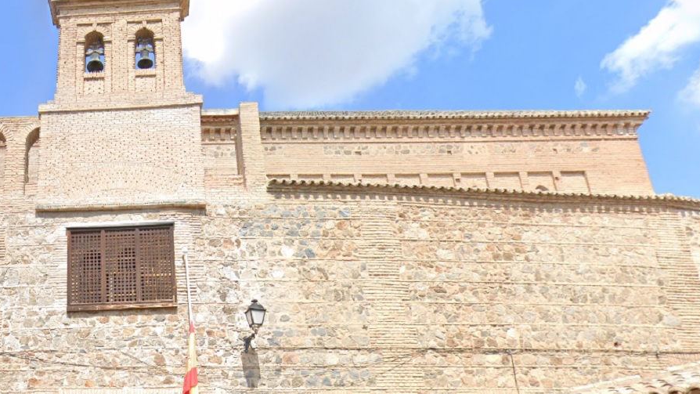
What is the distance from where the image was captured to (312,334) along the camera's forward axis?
10347 millimetres

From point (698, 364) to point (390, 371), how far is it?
4236mm

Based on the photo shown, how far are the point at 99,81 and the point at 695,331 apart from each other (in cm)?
1093

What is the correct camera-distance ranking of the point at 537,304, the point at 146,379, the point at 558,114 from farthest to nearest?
the point at 558,114 > the point at 537,304 > the point at 146,379

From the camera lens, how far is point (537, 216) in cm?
1215

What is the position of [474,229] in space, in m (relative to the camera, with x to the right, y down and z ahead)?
(2.07, 0.53, 11.72)

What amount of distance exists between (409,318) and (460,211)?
7.03ft

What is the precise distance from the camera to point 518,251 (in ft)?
38.6

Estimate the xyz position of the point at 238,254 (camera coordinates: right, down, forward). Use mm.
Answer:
(-1718, 891, 10646)

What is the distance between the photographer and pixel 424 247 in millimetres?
11332

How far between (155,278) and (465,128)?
35.7 feet

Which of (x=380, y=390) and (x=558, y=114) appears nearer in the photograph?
(x=380, y=390)

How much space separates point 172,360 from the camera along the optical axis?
32.2ft

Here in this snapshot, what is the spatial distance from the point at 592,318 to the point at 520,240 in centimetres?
168

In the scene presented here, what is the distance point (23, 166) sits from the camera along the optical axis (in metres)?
10.8

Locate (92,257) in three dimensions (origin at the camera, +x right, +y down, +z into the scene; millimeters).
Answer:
(-3876, 906, 10284)

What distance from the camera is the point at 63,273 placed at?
33.2 feet

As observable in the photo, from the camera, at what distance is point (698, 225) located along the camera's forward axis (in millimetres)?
13088

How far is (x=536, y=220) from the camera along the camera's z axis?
12108 mm

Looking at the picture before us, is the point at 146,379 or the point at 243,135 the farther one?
the point at 243,135

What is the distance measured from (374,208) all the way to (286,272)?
1.82 metres

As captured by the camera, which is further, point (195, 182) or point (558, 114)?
point (558, 114)

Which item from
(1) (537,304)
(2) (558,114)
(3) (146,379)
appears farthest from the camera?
(2) (558,114)
